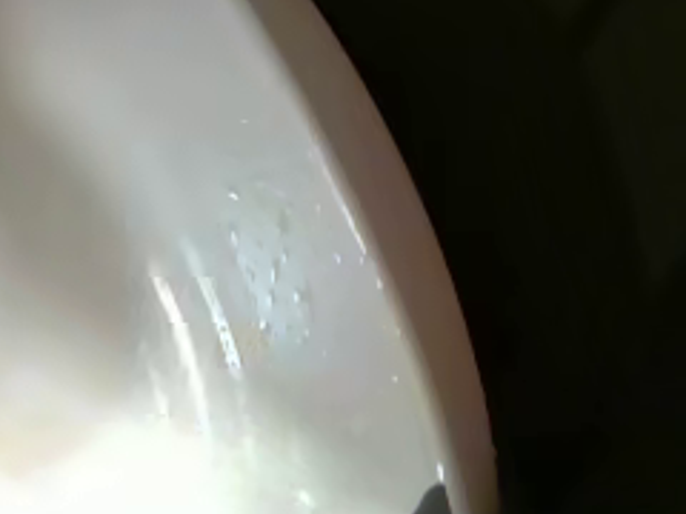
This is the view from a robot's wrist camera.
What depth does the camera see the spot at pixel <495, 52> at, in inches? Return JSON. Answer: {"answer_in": 3.6}
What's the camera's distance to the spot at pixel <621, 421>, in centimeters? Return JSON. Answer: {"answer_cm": 9.6}
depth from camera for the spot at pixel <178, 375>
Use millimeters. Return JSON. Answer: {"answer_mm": 130}
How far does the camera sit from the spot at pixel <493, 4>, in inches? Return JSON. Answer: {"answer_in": 3.5}
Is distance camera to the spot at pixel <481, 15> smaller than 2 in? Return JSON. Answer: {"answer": false}
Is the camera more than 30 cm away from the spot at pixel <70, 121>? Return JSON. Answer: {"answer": false}
